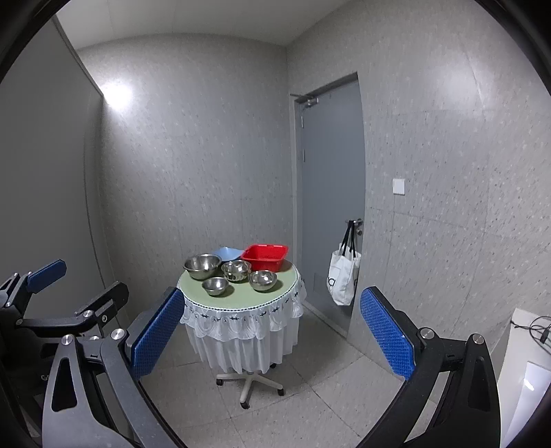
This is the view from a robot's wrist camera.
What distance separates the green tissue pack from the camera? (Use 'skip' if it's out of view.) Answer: skip
